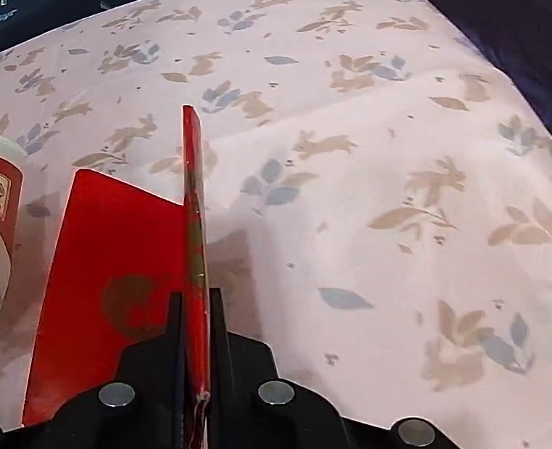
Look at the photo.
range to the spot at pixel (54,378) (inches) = 4.1
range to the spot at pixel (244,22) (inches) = 11.6
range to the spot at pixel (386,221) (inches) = 7.3
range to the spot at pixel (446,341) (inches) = 6.0
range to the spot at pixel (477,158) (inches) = 7.7
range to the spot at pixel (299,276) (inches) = 7.0
